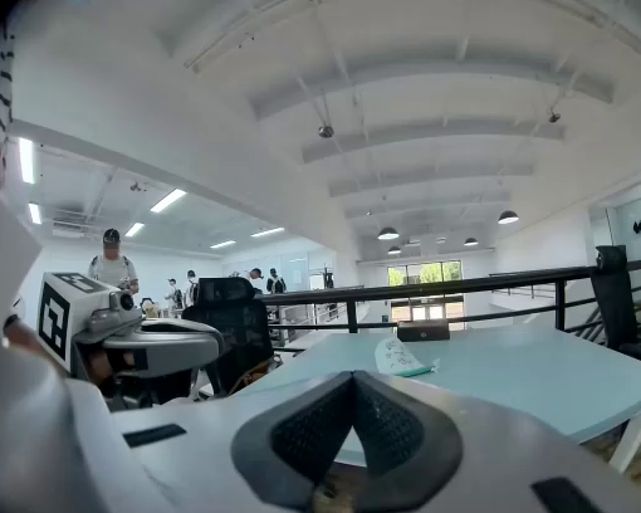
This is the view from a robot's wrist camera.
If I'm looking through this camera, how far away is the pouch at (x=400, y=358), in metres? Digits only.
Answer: 0.52
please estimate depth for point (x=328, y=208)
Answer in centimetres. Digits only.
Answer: 507
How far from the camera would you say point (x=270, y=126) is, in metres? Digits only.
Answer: 2.86
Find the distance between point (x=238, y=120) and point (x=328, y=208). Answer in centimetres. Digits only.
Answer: 310
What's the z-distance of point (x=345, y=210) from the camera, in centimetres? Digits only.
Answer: 584
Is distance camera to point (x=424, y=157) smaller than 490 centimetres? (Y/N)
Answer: Y.
